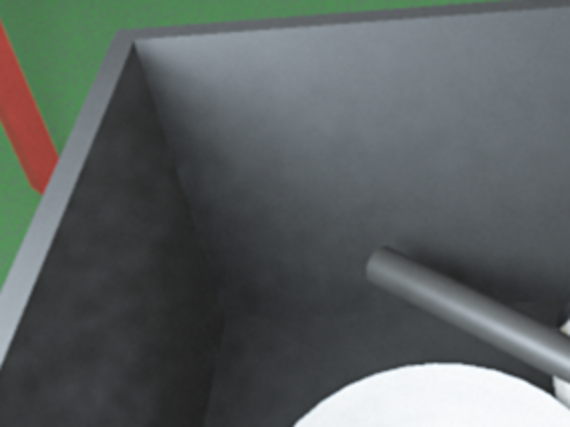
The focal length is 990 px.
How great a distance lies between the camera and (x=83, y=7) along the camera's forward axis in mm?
2794

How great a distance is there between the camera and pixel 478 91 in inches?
21.76

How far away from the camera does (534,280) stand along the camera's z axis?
639 mm

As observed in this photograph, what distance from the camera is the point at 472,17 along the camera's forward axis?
52.4cm

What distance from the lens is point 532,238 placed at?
0.616 meters

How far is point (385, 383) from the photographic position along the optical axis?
52.8 cm

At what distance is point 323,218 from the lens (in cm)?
62.5

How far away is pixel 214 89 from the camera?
0.574m
